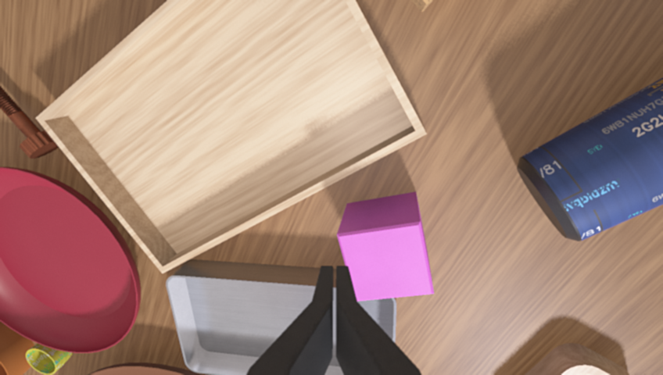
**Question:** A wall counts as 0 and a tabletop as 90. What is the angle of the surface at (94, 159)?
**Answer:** Roughly 0 degrees.

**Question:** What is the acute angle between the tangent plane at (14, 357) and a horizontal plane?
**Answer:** Roughly 87 degrees.

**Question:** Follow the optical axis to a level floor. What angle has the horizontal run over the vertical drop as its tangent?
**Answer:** Roughly 23 degrees.

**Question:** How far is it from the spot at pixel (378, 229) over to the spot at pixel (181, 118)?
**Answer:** Roughly 6 inches.

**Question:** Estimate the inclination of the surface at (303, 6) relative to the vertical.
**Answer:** Roughly 90 degrees.

